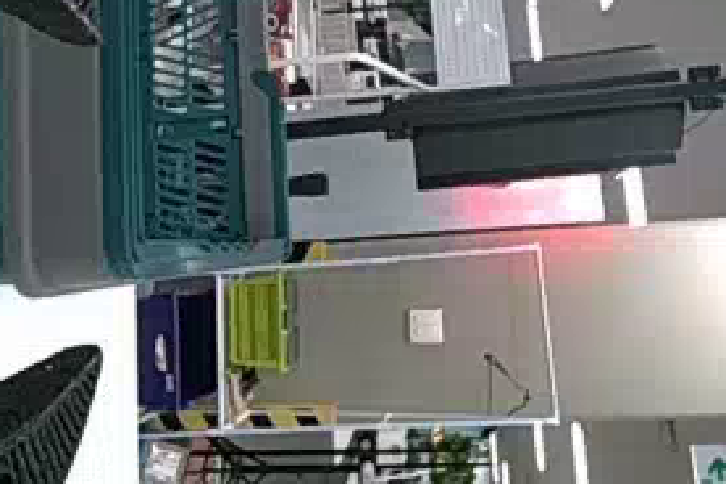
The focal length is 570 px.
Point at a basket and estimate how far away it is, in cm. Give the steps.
Location: (264, 293)
Endpoints: (264, 277), (264, 366)
Apparent span = 366 - 277 = 89 px
True span ≈ 30.5 cm
Depth = focal length * true span / apparent span = 570 * 30.5 / 89 = 195.3 cm
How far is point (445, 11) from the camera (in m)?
1.60
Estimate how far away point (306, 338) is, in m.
2.28
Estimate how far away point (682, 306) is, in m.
2.07
